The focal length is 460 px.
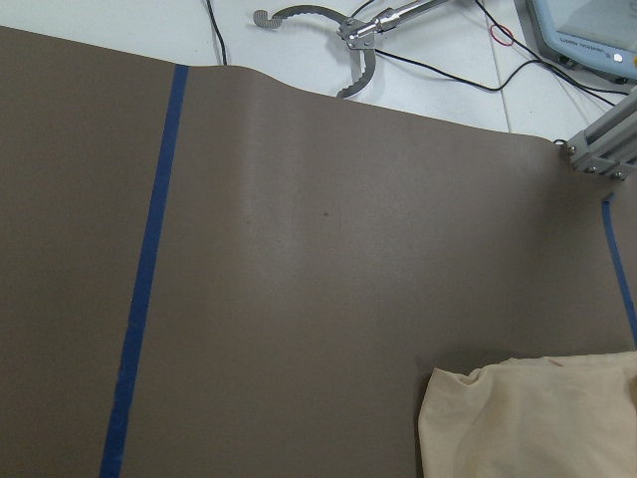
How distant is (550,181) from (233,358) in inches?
13.15

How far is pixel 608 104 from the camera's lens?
69.3cm

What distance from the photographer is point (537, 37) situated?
0.703 metres

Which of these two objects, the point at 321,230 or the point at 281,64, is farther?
the point at 281,64

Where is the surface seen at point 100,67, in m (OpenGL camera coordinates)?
(-0.164, 0.131, -0.346)

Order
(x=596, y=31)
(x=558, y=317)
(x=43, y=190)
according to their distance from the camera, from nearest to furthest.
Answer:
(x=43, y=190), (x=558, y=317), (x=596, y=31)

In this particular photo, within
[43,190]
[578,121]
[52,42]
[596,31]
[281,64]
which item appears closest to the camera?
[43,190]

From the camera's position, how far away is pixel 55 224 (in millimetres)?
290

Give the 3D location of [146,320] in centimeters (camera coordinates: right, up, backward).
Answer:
(-10.5, -4.8, -28.2)

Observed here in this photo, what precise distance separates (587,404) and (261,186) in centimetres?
29.0

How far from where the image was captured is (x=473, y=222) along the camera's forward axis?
0.389 m

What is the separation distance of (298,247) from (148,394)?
13.5cm

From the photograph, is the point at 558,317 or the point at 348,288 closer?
the point at 348,288

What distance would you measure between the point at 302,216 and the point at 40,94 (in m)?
0.203

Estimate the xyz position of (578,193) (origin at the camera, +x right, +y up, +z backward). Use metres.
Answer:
(0.246, 0.046, -0.439)

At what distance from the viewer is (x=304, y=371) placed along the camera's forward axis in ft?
0.974

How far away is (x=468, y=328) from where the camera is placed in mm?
347

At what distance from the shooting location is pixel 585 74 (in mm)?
707

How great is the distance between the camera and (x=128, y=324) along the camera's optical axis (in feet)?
0.913

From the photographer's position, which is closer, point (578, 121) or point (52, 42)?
point (52, 42)

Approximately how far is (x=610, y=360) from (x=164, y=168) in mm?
369

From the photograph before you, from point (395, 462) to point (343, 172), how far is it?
212 mm

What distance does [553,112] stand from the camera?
0.650 metres
